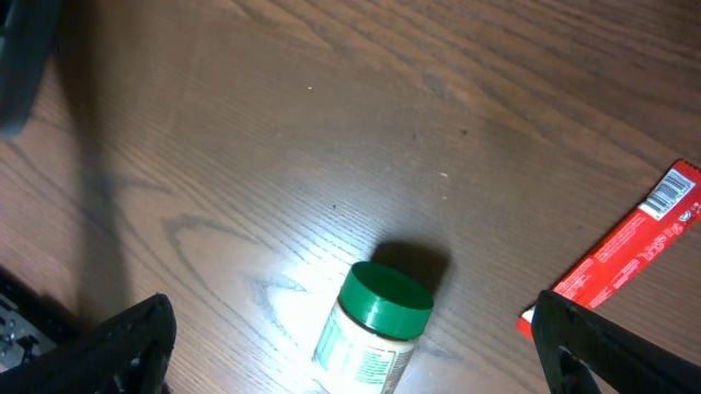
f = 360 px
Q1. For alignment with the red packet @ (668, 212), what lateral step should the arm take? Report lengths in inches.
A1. 8.2 to the right

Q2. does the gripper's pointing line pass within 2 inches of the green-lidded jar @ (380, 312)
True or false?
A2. false

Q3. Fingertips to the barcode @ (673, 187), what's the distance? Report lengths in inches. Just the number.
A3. 10.1

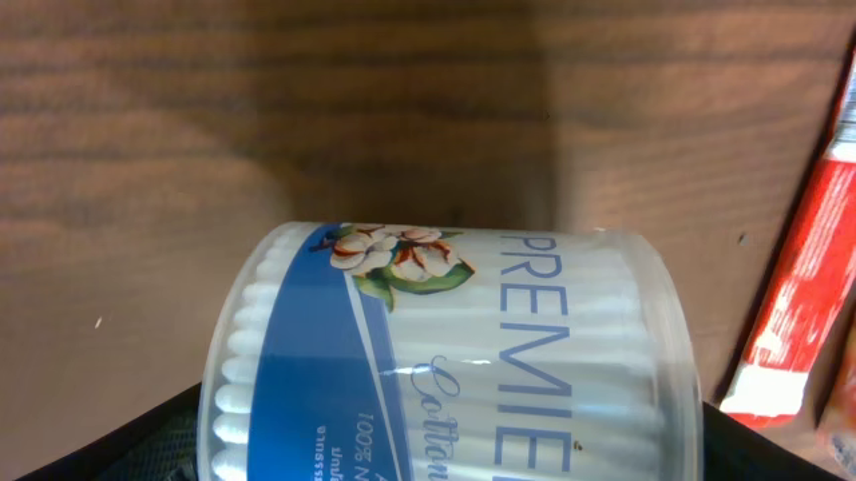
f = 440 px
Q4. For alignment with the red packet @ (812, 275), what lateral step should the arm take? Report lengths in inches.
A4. 5.4 to the right

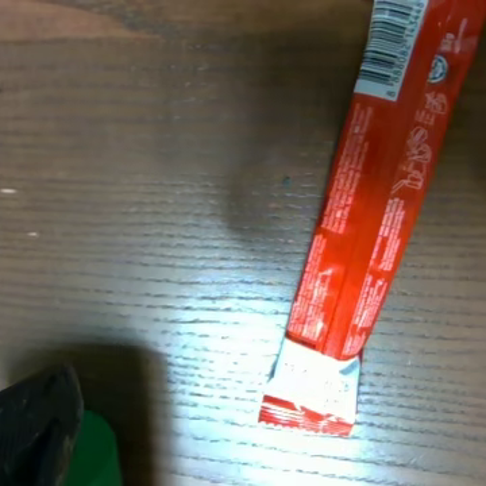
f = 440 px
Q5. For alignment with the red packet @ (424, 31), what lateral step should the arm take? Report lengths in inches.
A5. 1.5 to the right

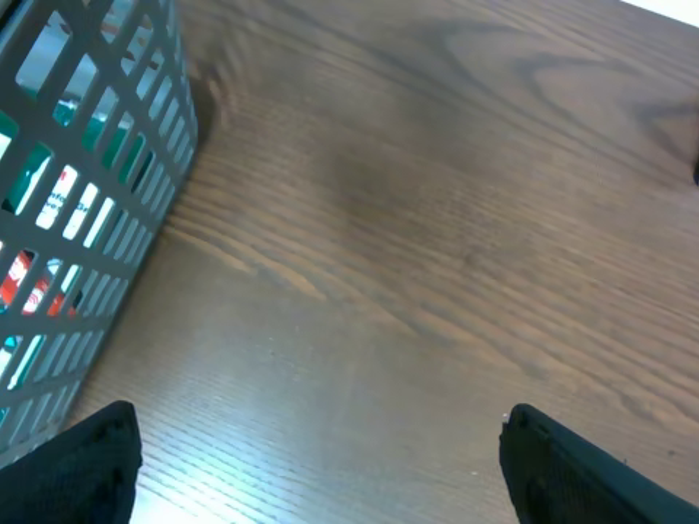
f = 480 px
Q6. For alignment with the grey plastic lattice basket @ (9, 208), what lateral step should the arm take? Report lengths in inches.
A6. 4.3 to the left

